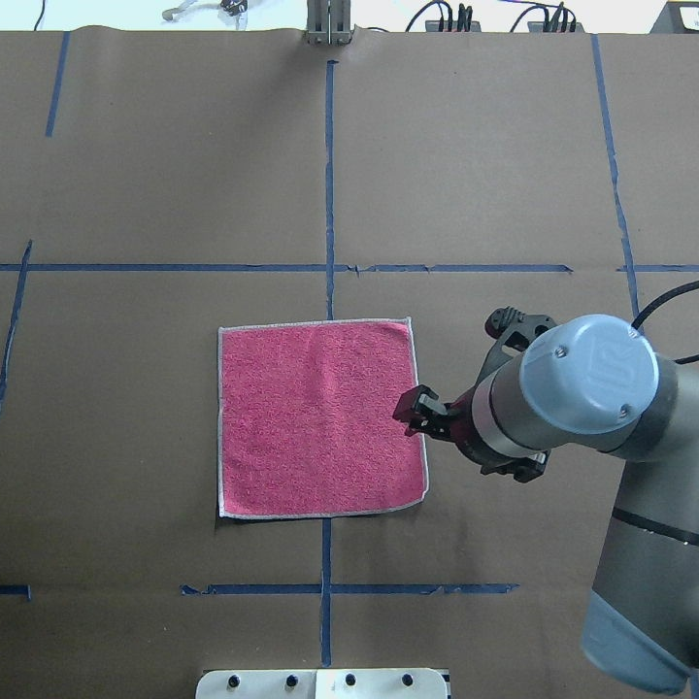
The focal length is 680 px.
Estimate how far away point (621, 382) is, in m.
0.431
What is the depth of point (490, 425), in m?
0.541
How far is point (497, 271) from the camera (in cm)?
89.8
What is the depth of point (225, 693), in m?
0.708
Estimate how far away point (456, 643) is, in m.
0.738
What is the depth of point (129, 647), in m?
0.734
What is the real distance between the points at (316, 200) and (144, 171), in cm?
24.5
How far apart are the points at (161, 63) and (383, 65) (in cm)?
33.4
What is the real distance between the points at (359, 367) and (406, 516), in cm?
18.9
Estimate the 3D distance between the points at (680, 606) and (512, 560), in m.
0.326
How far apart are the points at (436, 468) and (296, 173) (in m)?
0.449
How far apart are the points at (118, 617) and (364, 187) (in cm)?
62.0
